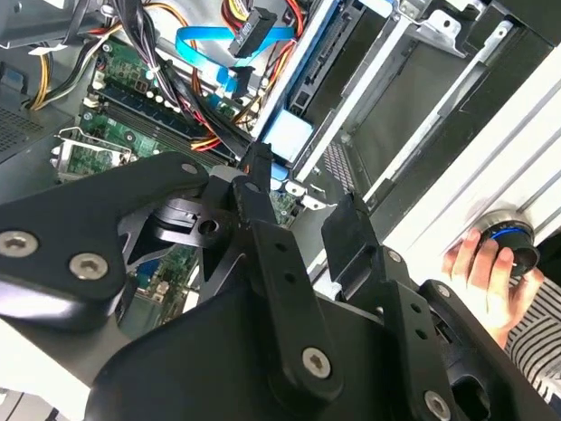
In this photo, of the point at column 313, row 138 and the point at column 252, row 176, the one closer to the camera is the point at column 252, row 176.
The camera sees the point at column 356, row 332 at a depth of 83 mm.
Relative to the camera, the point at column 328, row 377 sits at a depth of 62 mm.
The distance from the point at column 130, row 206 to the point at column 329, row 169 is 218 mm.
